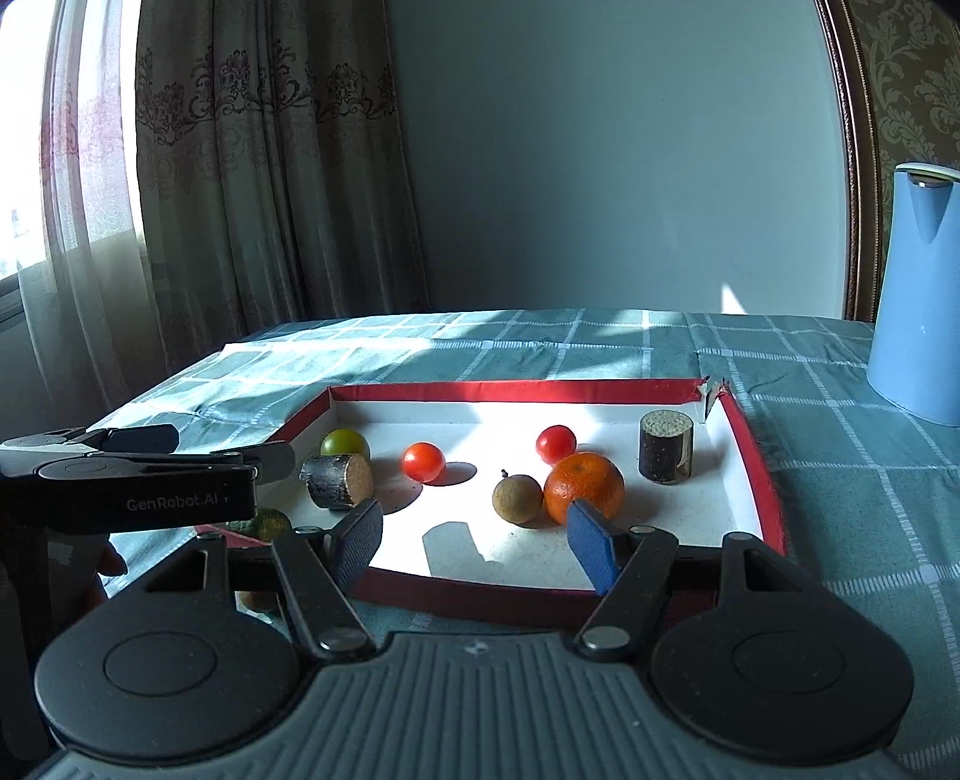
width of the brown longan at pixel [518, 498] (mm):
28
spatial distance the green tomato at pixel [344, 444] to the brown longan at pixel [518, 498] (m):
0.126
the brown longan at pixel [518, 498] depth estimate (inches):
9.2
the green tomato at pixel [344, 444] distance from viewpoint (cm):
29.1
